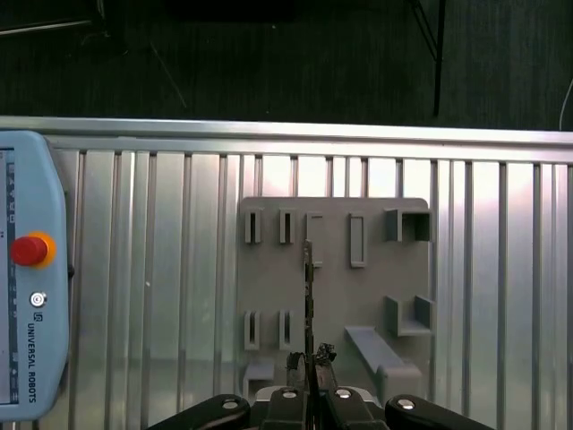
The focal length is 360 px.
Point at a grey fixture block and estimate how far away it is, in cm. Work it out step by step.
Location: (408, 317)
Edge pixels: (385, 317), (434, 315)
Size in the image = √((434 − 385)² + (317 − 315)²) = 49 px
Physical size ≈ 5.0 cm
Distance from the camera = focal length × physical size / size in the image = 360 × 5.0 / 49 = 36.7 cm
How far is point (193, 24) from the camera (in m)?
1.22
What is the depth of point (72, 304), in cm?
38.9
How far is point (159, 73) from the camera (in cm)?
121.4
